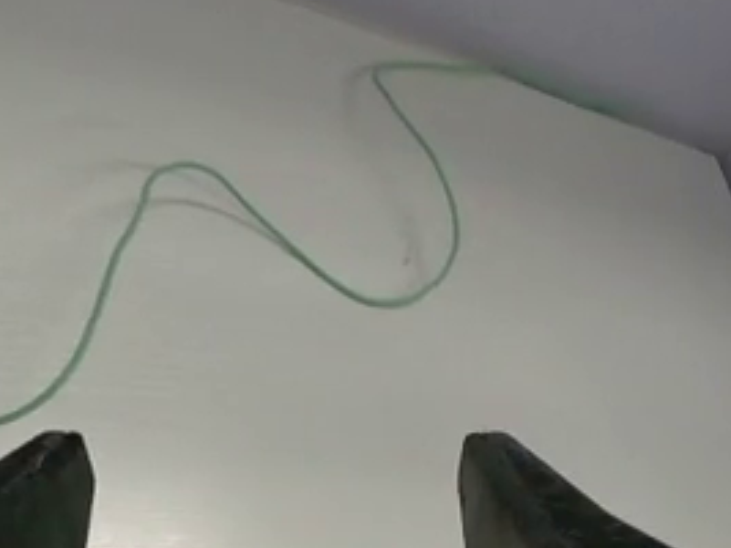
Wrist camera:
Could you estimate how far the table at (277,456) is from the camera?
Approximately 522 mm.
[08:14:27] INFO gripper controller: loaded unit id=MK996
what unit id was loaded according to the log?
MK996
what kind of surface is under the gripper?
a plain, pale flat surface
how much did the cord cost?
can't tell from the photo
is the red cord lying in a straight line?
the cord is actually green, and it's curvy rather than straight.
How far are the surface at (357,157) and the table at (277,456) from each other?
Roughly 229 mm in a straight line.
